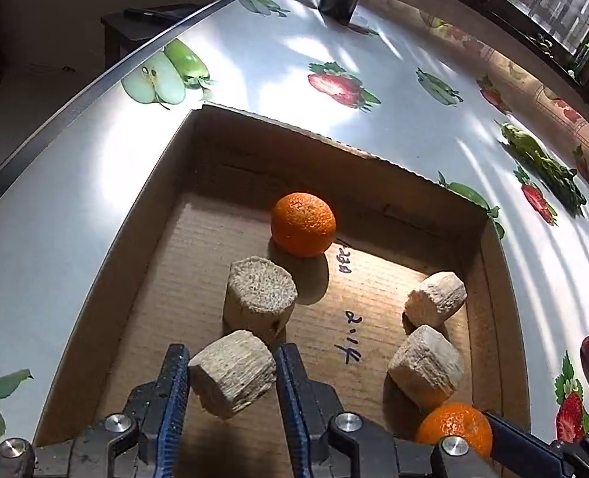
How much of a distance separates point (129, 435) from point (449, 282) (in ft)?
0.56

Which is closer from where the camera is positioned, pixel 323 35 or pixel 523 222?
pixel 523 222

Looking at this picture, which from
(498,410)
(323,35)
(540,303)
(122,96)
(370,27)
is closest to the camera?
(498,410)

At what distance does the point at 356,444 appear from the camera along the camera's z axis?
0.07 m

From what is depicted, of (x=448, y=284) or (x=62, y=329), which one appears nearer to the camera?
(x=62, y=329)

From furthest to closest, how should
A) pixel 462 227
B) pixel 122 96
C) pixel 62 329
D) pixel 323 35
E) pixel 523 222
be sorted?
pixel 323 35
pixel 523 222
pixel 462 227
pixel 122 96
pixel 62 329

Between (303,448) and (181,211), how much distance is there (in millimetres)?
145

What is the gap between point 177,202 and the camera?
0.19 metres

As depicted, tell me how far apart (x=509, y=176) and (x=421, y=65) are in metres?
0.22

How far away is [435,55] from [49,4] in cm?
153.7

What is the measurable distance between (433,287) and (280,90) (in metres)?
0.21

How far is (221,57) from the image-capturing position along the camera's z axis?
0.946 ft

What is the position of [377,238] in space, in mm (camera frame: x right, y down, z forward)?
(52, -1, 218)

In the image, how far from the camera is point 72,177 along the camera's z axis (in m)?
0.16

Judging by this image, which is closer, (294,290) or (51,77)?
(294,290)

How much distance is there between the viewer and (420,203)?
221 mm

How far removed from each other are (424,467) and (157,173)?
0.15 meters

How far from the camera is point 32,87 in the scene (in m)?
1.24

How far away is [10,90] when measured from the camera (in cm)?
119.0

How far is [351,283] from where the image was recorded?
192 mm

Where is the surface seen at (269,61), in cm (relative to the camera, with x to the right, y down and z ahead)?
(-1.9, -17.5, 32.3)

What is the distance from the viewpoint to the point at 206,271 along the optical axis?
170mm

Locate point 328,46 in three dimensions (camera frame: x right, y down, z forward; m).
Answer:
(0.050, -0.236, 0.397)
